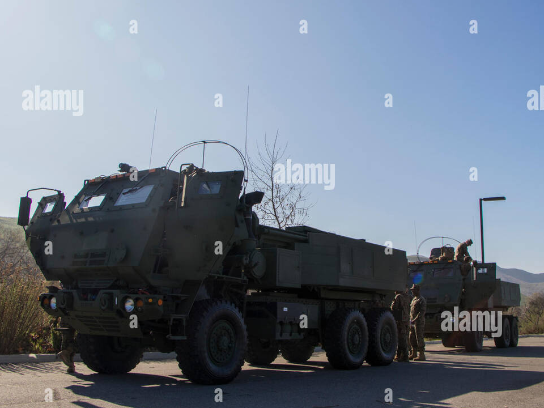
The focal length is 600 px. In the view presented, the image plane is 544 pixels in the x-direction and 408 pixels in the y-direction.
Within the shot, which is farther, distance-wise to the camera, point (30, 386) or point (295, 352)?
point (295, 352)

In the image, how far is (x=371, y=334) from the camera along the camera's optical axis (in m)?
13.1

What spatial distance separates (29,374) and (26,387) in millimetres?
1738

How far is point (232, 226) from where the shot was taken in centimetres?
925

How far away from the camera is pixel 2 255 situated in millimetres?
28902

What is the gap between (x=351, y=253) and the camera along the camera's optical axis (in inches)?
507

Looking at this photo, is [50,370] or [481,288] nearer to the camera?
[50,370]

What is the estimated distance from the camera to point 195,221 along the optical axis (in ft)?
29.8

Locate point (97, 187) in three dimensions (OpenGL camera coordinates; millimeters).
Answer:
(-2899, 268, -10193)

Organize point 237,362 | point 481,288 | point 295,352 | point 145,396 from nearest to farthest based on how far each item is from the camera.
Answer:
point 145,396, point 237,362, point 295,352, point 481,288

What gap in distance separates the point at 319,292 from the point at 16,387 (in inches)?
242

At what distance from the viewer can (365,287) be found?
43.5ft

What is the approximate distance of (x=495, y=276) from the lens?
20.3 metres

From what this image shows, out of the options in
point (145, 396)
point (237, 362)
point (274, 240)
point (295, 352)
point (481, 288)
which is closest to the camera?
point (145, 396)

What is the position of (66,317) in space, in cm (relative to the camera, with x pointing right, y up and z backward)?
(-306, -169, -917)

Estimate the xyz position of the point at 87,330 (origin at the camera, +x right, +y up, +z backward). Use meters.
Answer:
(-2.71, -1.86, -9.04)

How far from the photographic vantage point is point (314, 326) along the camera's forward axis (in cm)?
1215

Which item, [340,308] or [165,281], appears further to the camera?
[340,308]

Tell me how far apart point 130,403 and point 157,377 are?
3026 millimetres

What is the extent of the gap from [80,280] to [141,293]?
1.36 meters

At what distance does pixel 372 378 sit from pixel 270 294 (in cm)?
236

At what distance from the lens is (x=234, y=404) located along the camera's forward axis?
7.14 metres

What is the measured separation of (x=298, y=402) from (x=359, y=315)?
5513 millimetres
